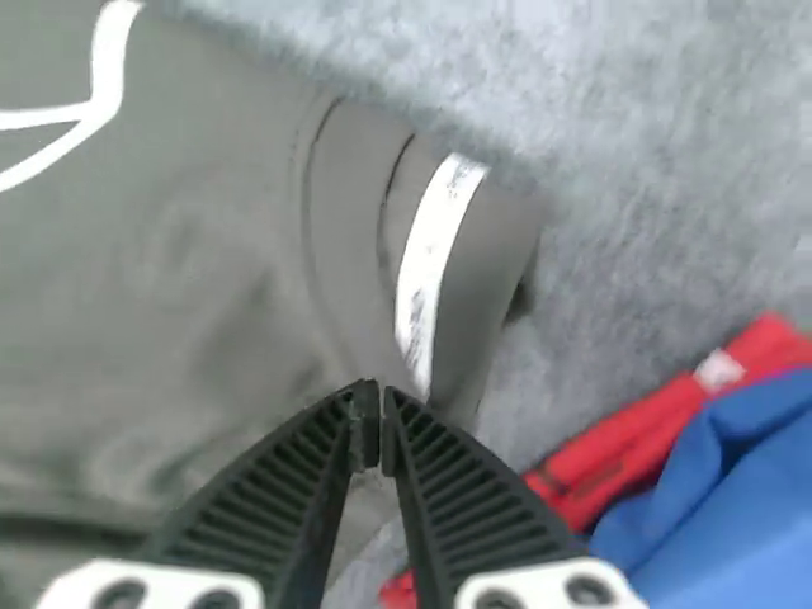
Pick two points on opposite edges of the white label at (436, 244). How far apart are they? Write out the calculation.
Actual size ≈ 5.9 cm
Endpoints: (407, 359), (460, 155)
Apparent size = √((460 − 407)² + (359 − 155)²) = 211 px
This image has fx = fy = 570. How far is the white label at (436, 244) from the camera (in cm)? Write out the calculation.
Depth = focal length × actual size / apparent size = 570 × 5.9 / 211 = 15.9 cm
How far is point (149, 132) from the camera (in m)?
0.147
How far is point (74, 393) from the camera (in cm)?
16.3
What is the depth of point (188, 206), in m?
0.153
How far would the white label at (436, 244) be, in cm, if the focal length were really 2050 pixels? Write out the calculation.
Depth = focal length × actual size / apparent size = 2050 × 5.9 / 211 = 57.3 cm
